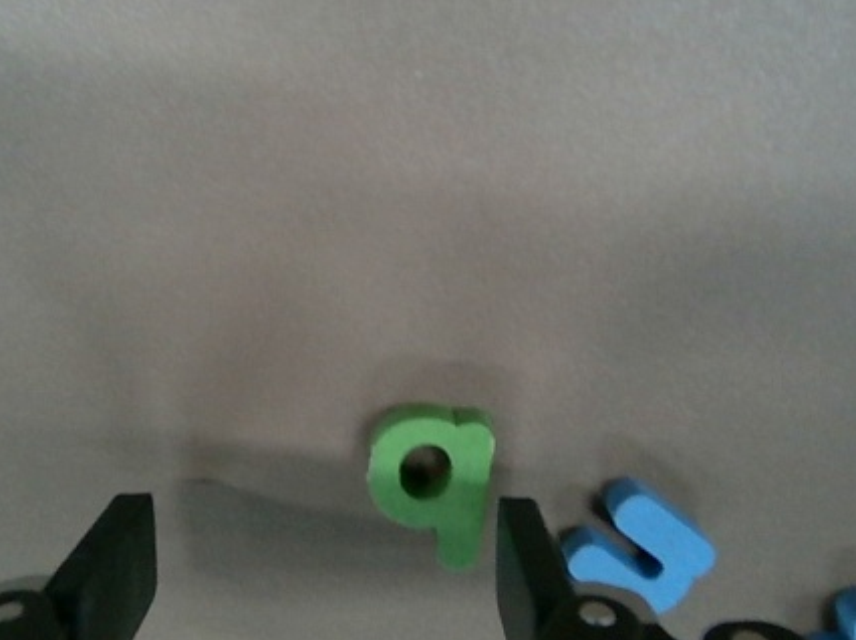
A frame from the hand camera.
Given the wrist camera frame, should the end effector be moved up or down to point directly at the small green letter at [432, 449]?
Up.
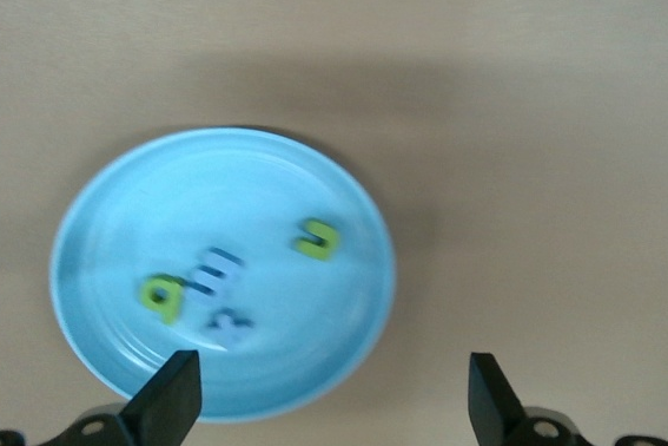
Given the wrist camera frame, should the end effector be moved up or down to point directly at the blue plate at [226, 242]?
Up.
